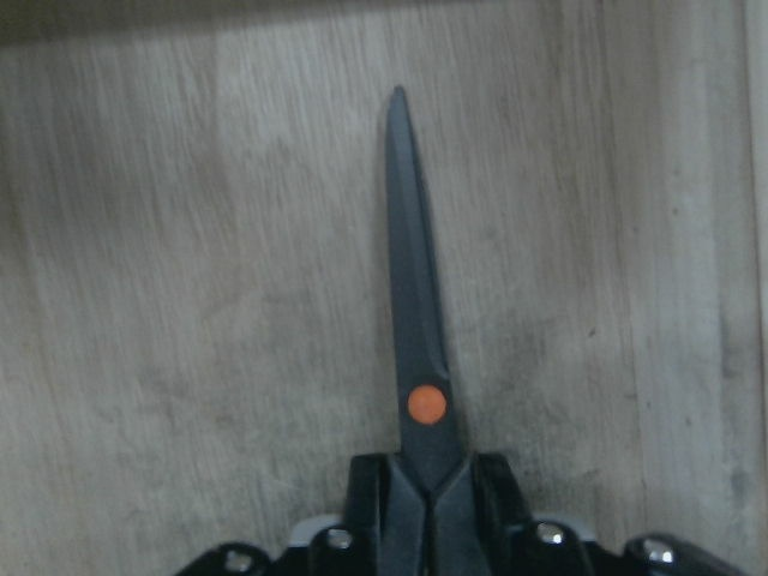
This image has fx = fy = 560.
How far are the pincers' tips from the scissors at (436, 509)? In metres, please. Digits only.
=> 0.016
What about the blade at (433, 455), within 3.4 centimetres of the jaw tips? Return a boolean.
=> True
